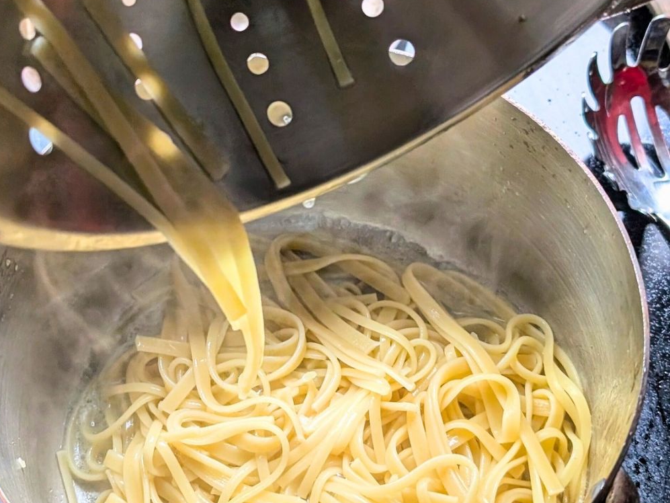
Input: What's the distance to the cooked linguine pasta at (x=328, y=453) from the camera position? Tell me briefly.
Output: The distance between the lens and the cooked linguine pasta at (x=328, y=453) is 450 millimeters.
